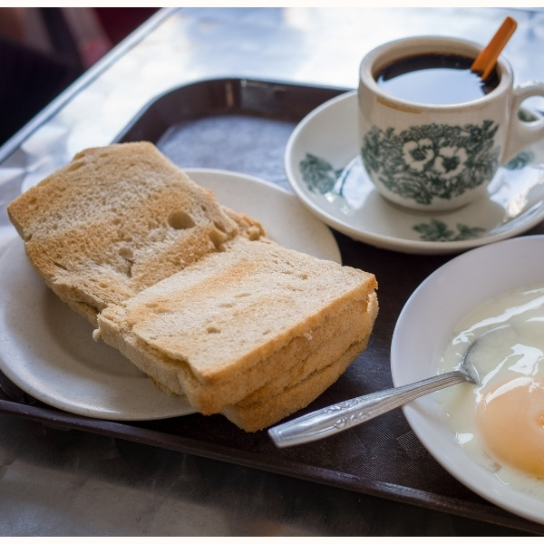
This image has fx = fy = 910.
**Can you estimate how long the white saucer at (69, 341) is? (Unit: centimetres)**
about 15.2 cm

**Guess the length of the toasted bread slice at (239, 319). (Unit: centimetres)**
about 11.2 cm

